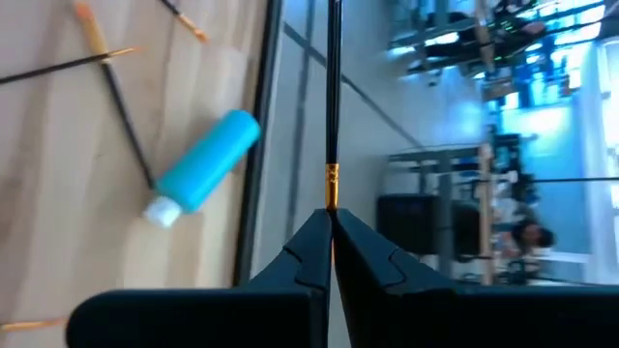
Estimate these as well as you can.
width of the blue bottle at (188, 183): 4.8 cm
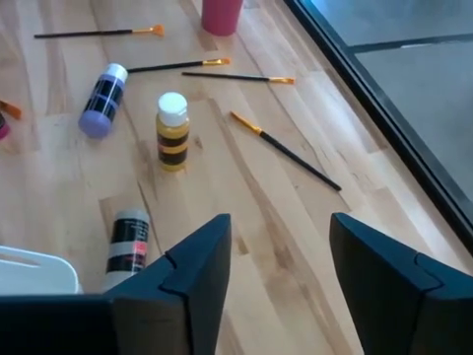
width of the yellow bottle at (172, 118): 3.1 cm
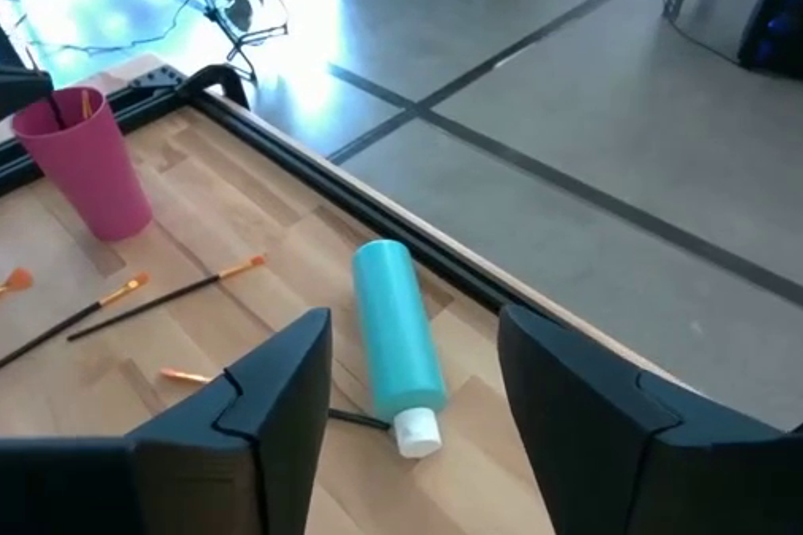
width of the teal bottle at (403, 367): 4.6 cm
